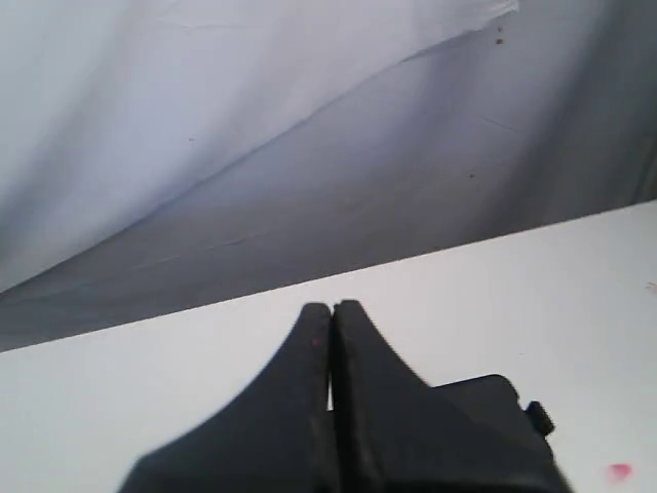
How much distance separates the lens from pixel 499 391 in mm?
421

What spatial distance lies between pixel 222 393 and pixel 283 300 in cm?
12.7

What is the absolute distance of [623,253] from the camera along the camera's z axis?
0.620 metres

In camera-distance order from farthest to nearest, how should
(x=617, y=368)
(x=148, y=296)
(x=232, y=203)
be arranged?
(x=148, y=296)
(x=232, y=203)
(x=617, y=368)

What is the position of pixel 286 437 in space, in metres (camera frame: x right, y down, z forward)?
(-0.005, 0.026, 0.062)

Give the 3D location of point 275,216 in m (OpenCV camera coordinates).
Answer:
(-0.087, -0.013, 0.857)

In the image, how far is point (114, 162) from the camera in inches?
27.50

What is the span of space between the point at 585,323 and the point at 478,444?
1.803 ft

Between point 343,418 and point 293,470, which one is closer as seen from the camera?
point 293,470

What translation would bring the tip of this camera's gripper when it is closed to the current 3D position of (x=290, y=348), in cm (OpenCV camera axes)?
(-0.8, -0.9, -2.8)

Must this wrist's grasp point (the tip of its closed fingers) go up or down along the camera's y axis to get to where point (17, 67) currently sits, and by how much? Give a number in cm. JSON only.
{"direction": "up", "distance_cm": 21.3}

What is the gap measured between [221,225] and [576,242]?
0.523 metres

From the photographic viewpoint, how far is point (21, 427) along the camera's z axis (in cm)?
46.0

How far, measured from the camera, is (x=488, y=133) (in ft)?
2.943

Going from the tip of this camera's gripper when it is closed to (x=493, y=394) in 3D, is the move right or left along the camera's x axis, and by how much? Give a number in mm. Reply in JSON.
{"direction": "right", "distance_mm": 135}

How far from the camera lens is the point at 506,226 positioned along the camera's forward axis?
3.512 ft

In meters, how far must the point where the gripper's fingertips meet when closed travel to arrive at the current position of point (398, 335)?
0.427

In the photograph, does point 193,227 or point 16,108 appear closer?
point 16,108

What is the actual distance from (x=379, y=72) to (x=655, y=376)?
0.515m

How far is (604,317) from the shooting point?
0.546m

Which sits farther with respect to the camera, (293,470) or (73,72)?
(73,72)

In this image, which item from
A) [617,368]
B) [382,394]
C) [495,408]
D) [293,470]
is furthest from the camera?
[617,368]

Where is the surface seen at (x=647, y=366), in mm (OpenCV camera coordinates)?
(313, 139, 499)

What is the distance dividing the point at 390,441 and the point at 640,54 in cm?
104.3

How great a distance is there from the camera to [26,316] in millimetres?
817

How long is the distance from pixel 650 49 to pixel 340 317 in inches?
40.25

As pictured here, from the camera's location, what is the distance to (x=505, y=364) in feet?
1.650
